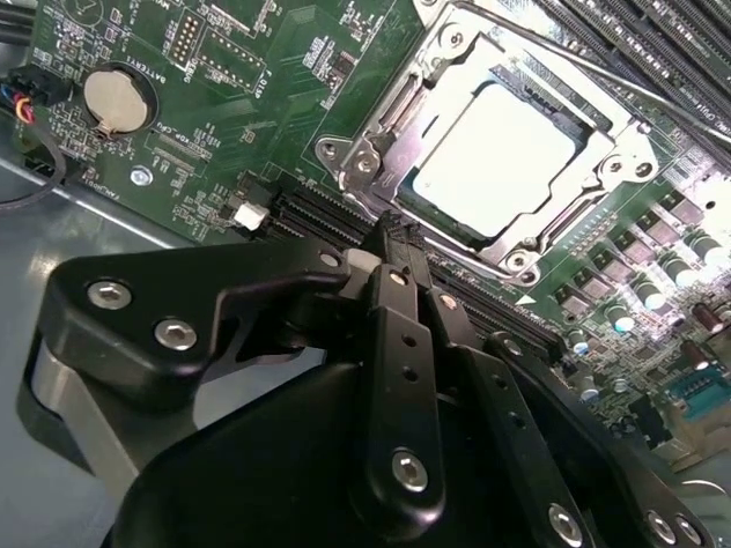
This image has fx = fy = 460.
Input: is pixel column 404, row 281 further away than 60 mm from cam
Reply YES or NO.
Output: YES
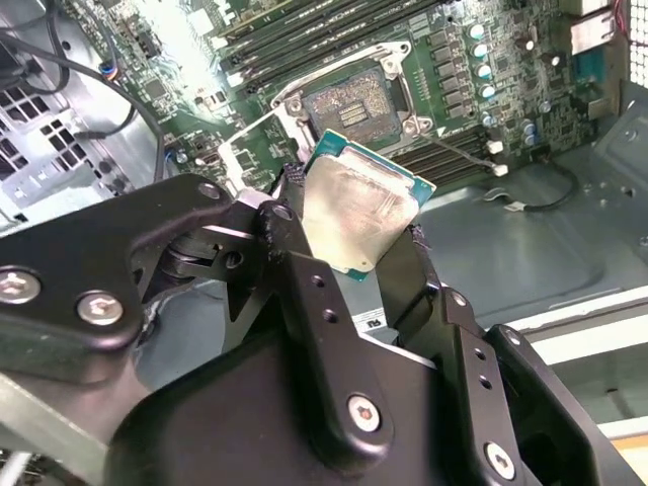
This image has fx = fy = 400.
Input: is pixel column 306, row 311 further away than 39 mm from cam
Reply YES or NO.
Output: YES
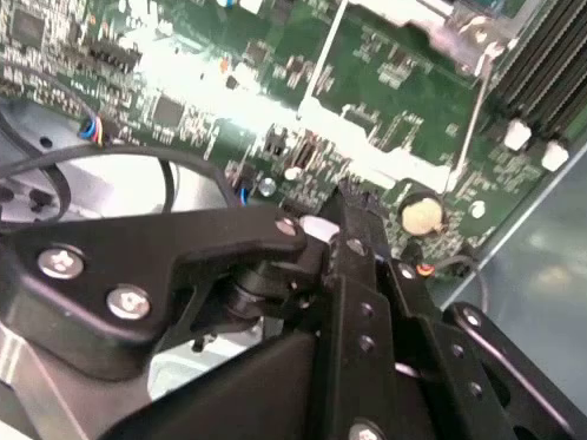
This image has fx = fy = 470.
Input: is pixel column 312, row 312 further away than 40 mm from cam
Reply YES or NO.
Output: YES
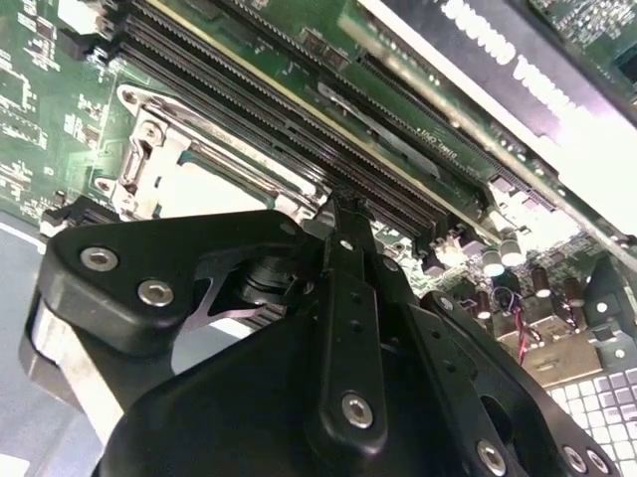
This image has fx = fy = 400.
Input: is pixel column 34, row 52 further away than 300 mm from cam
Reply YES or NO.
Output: NO
